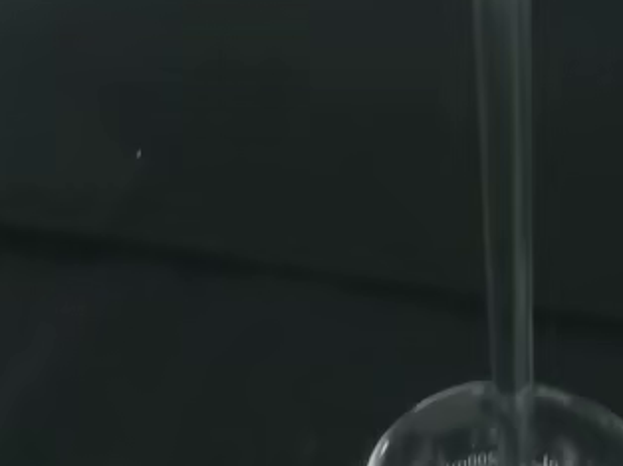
Along the camera's viewing axis, the spot at (x=70, y=403) is 0.455 meters out.
Of the spot at (x=368, y=147) and the spot at (x=78, y=64), nearest the camera position is the spot at (x=368, y=147).
The z-distance from the camera to the spot at (x=572, y=2) is 0.651 meters.
The spot at (x=215, y=367) appears at a camera distance of 0.462 meters.
Taking depth into account, the spot at (x=572, y=2) and the spot at (x=368, y=147) are 0.168 meters apart.
From the lens, the spot at (x=445, y=296) is about 0.479 meters away.
From where the picture was taken, the spot at (x=310, y=417) is about 0.438 meters away.
